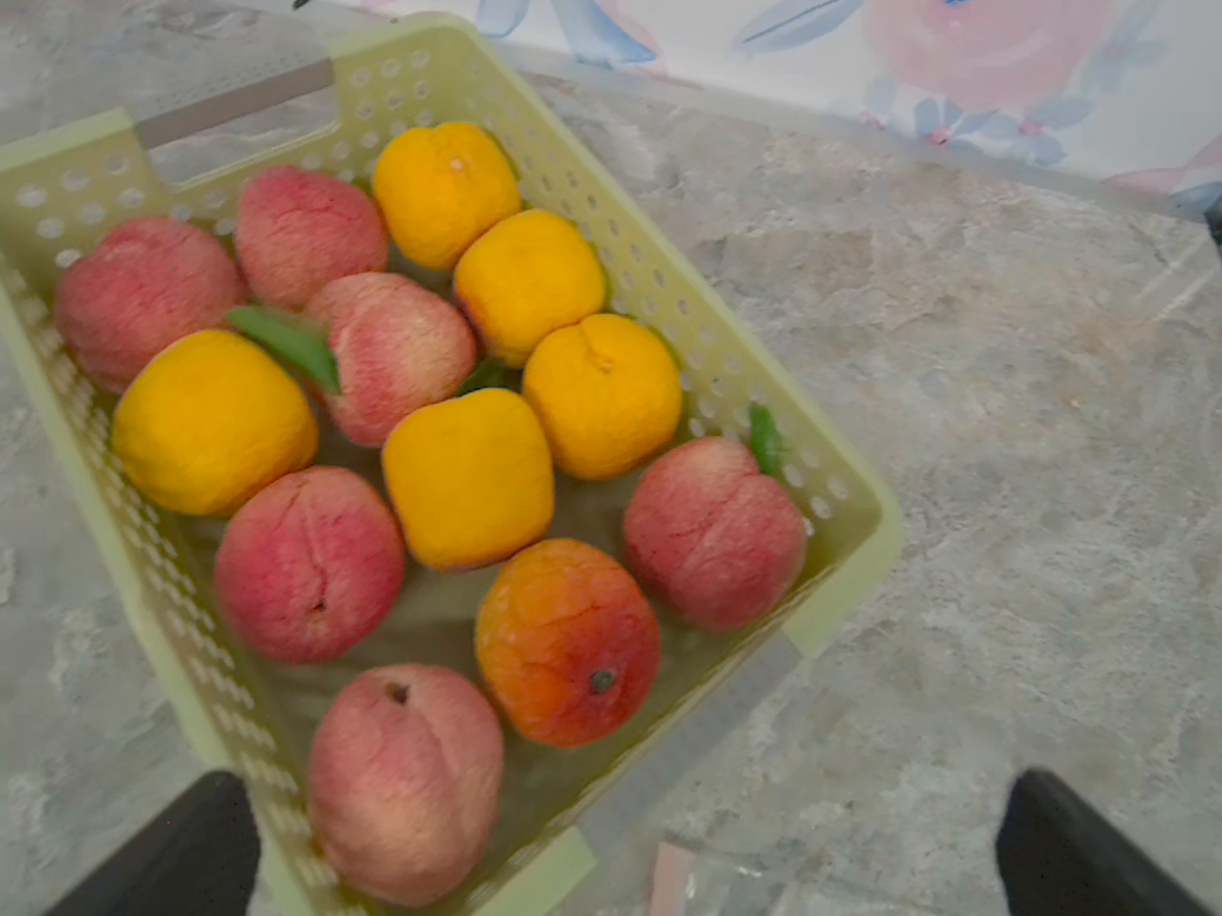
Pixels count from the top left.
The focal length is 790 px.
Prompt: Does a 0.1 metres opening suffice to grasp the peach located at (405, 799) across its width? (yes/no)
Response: Yes.

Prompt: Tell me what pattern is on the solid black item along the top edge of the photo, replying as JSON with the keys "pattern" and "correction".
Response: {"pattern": "floral, with pink flowers and blue leaves", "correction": "The item along the top edge is mostly white, not solid black."}

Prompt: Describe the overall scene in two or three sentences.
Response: A pale green plastic basket with perforated sides holds a mix of round pinkish-red, yellow and orange-red fruits, some with green leaves. It rests on a mottled grey surface, with a white floral-patterned item along the top edge. Dark, blurry shapes, likely the gripper's fingers, show at the lower corners.

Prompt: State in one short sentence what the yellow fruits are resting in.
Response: The yellow fruits are in a light green plastic basket.

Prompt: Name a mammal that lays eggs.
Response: The echidna.

